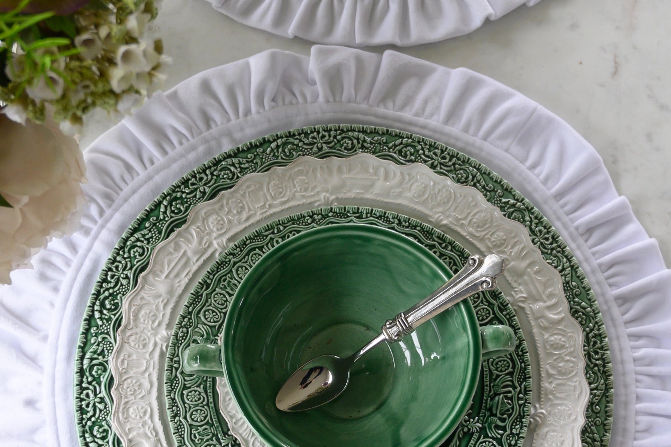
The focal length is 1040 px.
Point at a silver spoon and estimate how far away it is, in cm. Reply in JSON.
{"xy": [339, 369], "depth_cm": 60.4}
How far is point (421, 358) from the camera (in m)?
0.61
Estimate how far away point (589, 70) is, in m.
0.70
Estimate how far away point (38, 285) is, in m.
0.64
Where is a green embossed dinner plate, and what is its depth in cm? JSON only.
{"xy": [109, 445], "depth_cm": 60.4}
